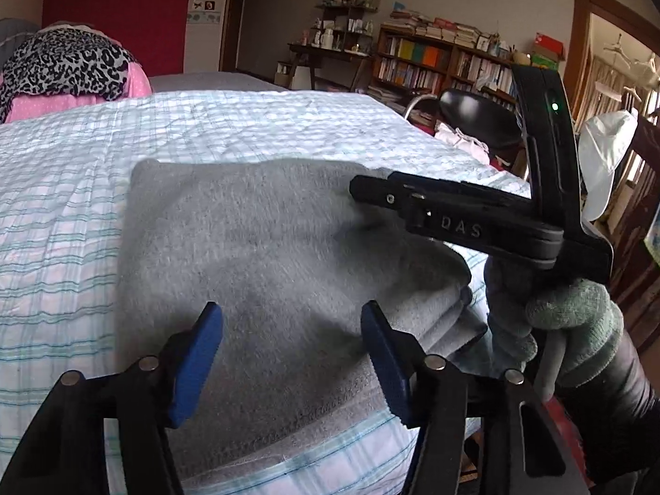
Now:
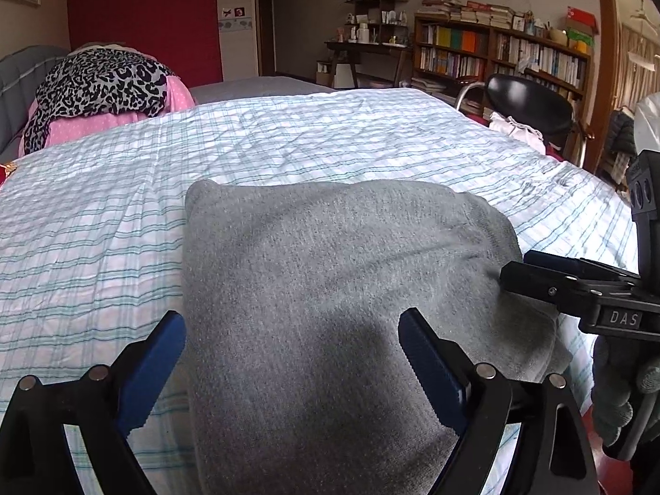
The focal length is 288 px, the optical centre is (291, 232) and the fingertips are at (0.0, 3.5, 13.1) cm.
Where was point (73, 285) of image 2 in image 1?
[26, 246]
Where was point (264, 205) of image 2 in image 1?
[197, 179]
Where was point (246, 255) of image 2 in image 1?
[175, 220]
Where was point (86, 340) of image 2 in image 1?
[34, 292]
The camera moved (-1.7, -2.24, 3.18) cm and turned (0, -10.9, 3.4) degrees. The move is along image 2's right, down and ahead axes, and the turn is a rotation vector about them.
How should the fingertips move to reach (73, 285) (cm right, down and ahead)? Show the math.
Match in image 1: (26, 246)
Lens distortion: too large to triangulate
Estimated depth ≈ 21.8 cm
Right of the camera ≈ -21.3 cm
Down from the camera ≈ 5.2 cm
Offset = (right, down, depth) − fingertips = (-21.3, 5.2, 21.8) − (0.0, 3.5, 13.1) = (-21.3, 1.7, 8.7) cm
Between the fingers? no
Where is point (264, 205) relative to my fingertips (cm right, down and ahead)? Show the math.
Match in image 1: (197, 179)
Lens distortion: too large to triangulate
Estimated depth ≈ 20.3 cm
Right of the camera = (x − centre x) × depth ÷ focal length = (264 − 291) × 20.3 ÷ 288 = -1.9 cm
Down from the camera = (y − centre y) × depth ÷ focal length = (205 − 232) × 20.3 ÷ 288 = -1.9 cm
Offset = (right, down, depth) − fingertips = (-1.9, -1.9, 20.3) − (0.0, 3.5, 13.1) = (-1.9, -5.4, 7.2) cm
Between the fingers? no
